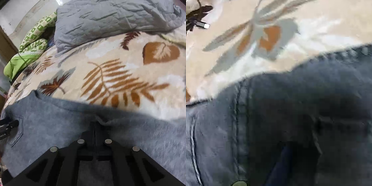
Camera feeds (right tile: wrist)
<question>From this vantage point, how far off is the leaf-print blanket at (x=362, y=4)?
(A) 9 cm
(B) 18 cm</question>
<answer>B</answer>
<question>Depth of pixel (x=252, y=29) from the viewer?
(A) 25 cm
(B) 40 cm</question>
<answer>A</answer>
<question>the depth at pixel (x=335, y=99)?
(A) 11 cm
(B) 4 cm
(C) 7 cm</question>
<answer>A</answer>
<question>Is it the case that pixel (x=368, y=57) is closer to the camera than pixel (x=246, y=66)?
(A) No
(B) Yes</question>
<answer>B</answer>
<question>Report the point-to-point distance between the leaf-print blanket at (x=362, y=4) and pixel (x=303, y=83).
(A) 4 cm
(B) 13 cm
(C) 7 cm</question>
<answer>B</answer>
